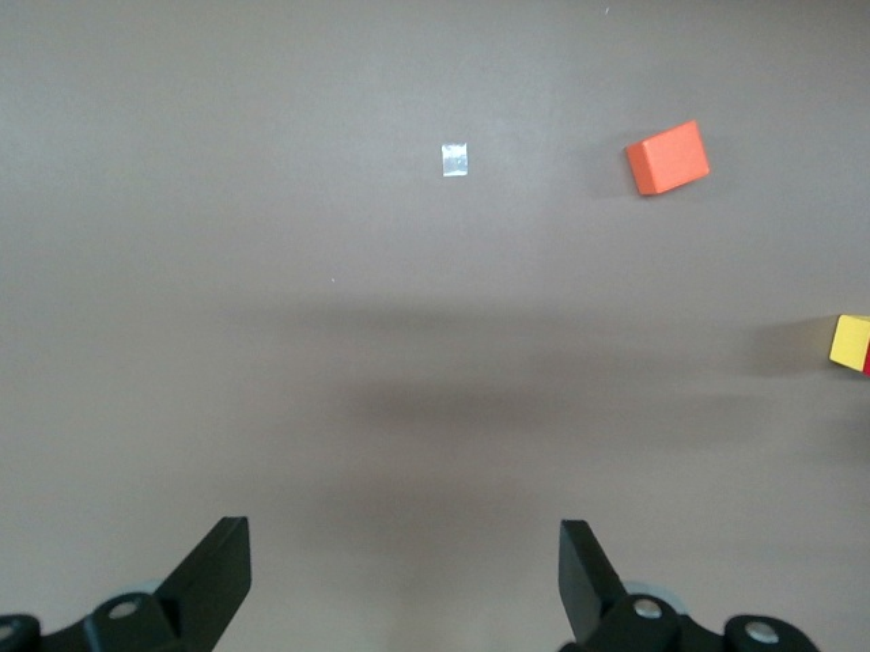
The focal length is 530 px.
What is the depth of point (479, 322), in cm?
55.4
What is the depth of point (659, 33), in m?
0.484
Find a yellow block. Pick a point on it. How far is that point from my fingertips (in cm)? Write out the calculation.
Where the fingertips would meet: at (406, 530), depth ≈ 16.4 cm
Yellow block: at (850, 345), depth ≈ 53.1 cm
Forward = object depth − fingertip depth = 53.1 − 16.4 = 36.7 cm
Right of the fingertips ≈ 42.8 cm
Down from the fingertips ≈ -4.8 cm
Straight-line distance = √(forward² + right² + down²) = √(36.7² + 42.8² + (-4.8)²) = 56.6 cm
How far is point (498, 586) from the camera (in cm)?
63.0
